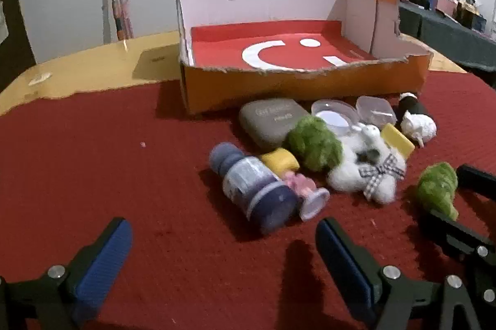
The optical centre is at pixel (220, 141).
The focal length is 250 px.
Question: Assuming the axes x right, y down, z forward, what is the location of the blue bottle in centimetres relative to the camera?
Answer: 1.6, 2.0, 12.3

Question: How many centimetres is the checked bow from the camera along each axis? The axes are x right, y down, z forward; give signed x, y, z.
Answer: 9.1, 1.3, 14.0

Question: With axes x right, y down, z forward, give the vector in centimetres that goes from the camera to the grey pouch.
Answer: 3.3, -2.1, 17.6

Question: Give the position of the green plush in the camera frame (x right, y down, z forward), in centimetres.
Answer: 5.7, -0.3, 14.8

